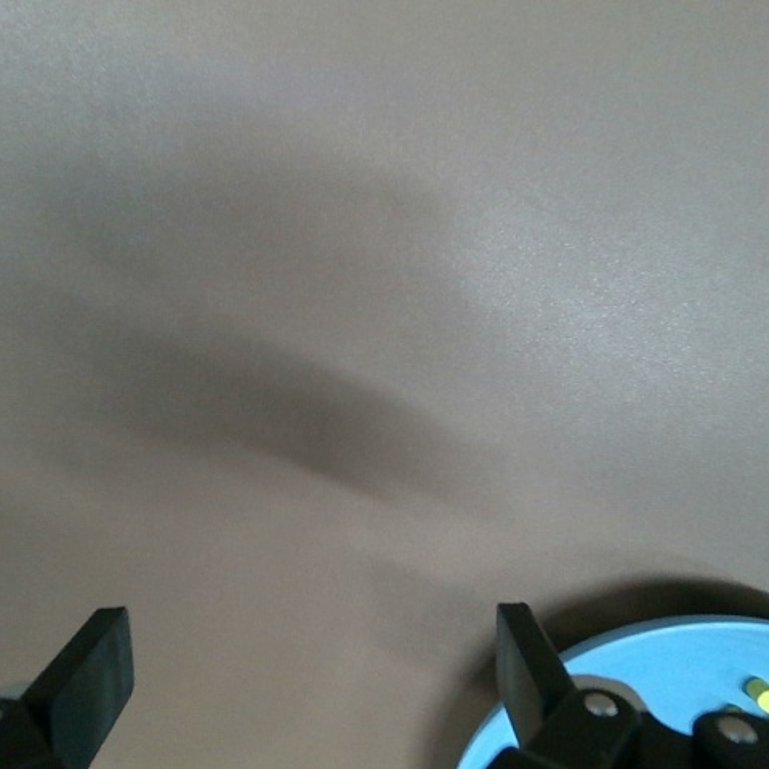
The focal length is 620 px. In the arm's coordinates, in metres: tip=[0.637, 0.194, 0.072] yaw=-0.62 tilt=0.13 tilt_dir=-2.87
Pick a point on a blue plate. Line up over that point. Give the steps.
Blue plate: at (675, 705)
Spot straight below the gripper: (341, 501)
Gap right in the picture ≈ 0.131 m
Gap up in the picture ≈ -0.082 m
Picture right, in the arm's axes = (cos(yaw), sin(yaw)) = (cos(-0.62), sin(-0.62)) = (0.814, -0.581)
Picture up, in the arm's axes = (-sin(yaw), cos(yaw)) = (0.581, 0.814)
Move = gap right × picture right + gap up × picture up = 0.131 × (0.814, -0.581) + (-0.082) × (0.581, 0.814) = (0.059, -0.143) m
Goal = tip + move = (0.637, 0.194) + (0.059, -0.143) = (0.696, 0.051) m
Length of the move = √(0.059² + (-0.143)²) = 0.155 m
Lined up before moving (within 0.02 m)? 0.155 ≥ 0.02, so no
